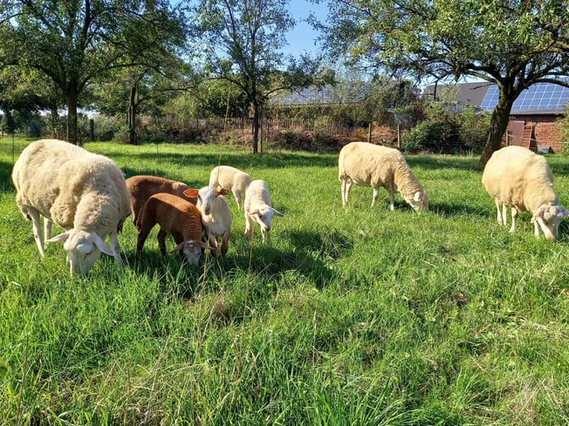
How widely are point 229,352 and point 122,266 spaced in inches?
74.9

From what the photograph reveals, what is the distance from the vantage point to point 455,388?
7.24 feet

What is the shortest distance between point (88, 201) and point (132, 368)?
2.28 m

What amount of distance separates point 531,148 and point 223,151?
24.8 m

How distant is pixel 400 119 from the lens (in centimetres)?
2859

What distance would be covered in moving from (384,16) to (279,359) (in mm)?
13535

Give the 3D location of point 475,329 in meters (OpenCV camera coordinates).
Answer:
(1.55, 0.95, 2.90)

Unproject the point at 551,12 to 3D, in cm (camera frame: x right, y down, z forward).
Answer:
(520, -392, 703)

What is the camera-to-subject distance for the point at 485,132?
2482 cm

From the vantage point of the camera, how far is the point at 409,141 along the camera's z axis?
25.5 meters

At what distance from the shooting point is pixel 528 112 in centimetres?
3311

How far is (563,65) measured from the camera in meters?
11.9

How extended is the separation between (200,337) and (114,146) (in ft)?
76.5

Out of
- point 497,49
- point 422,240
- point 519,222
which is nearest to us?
point 422,240

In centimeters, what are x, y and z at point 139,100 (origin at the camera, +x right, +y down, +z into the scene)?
(-1145, -885, 2691)

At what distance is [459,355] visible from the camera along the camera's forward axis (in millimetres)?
2574

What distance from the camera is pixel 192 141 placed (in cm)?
2893

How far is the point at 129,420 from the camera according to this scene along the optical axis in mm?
1762

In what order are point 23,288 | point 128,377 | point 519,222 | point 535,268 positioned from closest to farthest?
point 128,377 → point 23,288 → point 535,268 → point 519,222

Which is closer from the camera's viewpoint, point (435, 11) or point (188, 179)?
point (188, 179)

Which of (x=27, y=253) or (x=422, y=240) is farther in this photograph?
(x=422, y=240)

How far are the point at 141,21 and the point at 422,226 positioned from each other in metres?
15.4

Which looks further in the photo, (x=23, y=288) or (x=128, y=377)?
(x=23, y=288)
